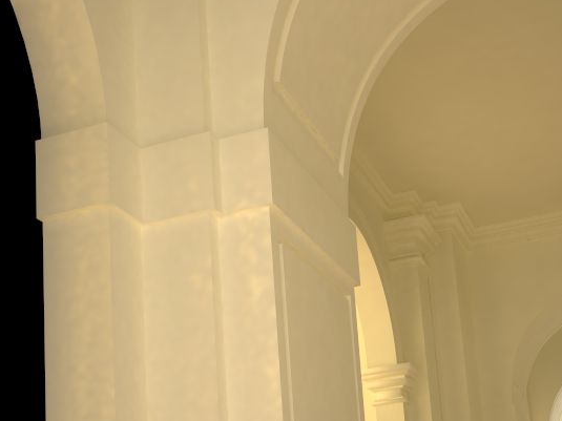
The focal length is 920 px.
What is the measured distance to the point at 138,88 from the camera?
17.7 ft

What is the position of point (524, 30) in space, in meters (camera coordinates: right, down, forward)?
(2.28, -1.64, 9.03)

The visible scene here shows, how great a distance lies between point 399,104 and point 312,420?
5.81 meters

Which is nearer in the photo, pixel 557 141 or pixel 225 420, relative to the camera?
pixel 225 420

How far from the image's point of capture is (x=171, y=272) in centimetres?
491

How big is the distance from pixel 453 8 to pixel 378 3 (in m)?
2.68

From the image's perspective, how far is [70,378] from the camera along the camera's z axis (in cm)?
456

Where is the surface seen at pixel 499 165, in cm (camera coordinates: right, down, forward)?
(268, -55, 1153)

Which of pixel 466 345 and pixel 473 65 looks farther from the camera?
pixel 466 345

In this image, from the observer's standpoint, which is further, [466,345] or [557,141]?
[466,345]

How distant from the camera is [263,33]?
5.33 metres

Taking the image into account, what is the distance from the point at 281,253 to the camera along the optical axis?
4987 mm

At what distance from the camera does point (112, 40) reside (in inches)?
209

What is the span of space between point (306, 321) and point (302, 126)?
128cm

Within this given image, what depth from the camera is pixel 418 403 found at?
1107 centimetres

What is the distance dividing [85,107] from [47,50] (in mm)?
368

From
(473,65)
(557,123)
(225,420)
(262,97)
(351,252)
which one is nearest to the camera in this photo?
(225,420)

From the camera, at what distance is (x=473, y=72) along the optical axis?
965 cm

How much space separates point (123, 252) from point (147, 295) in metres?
0.26

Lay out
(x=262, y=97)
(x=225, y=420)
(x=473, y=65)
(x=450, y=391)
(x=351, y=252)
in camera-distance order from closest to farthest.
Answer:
(x=225, y=420), (x=262, y=97), (x=351, y=252), (x=473, y=65), (x=450, y=391)

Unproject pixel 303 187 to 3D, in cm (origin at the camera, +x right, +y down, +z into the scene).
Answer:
(13, -12, 542)

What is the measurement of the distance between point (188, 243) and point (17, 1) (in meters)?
1.51

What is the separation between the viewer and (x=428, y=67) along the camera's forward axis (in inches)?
375
